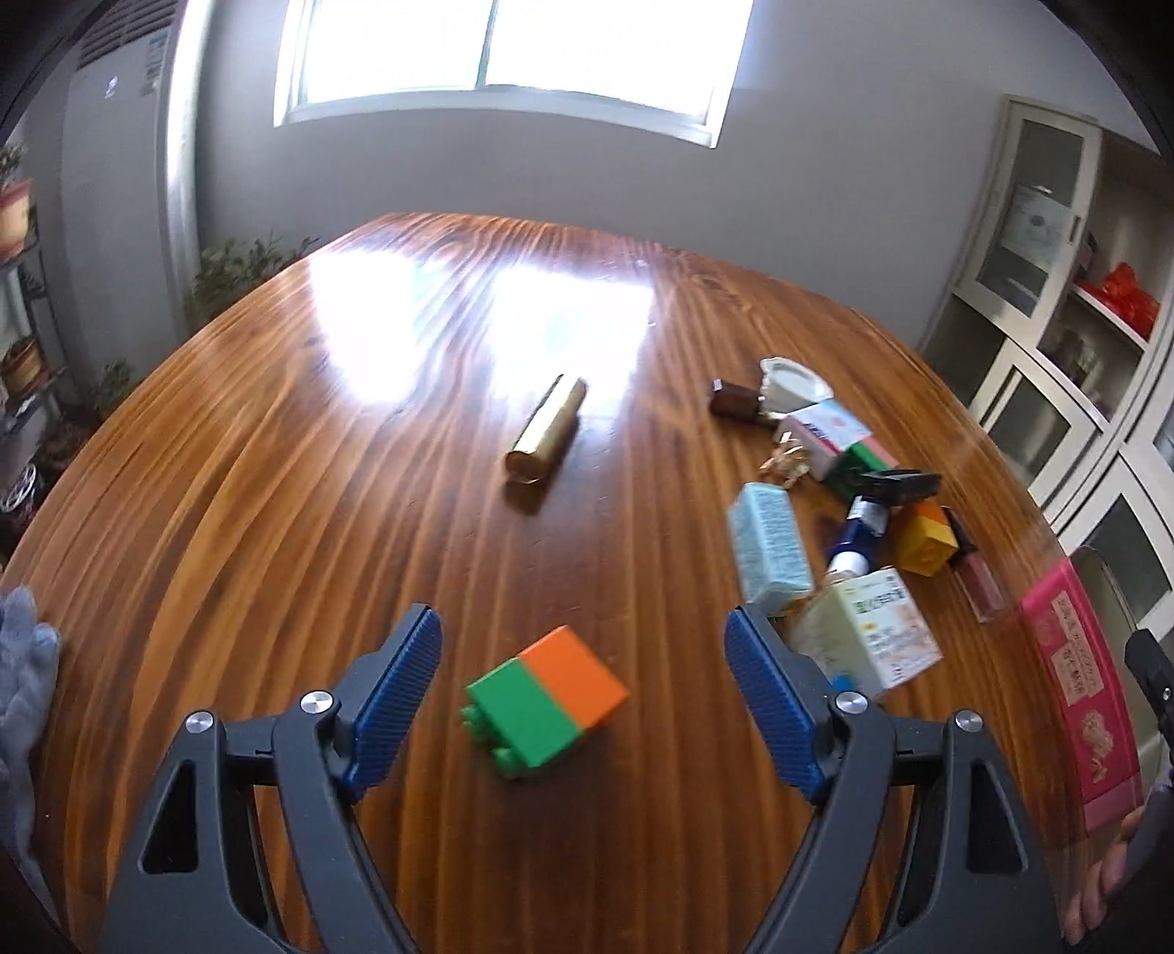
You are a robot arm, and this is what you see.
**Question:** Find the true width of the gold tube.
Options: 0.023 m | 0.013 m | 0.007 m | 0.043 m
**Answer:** 0.023 m

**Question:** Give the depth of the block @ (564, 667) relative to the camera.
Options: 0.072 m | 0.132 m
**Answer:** 0.132 m

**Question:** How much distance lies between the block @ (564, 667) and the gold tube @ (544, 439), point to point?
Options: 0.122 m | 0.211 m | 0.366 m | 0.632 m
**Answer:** 0.122 m

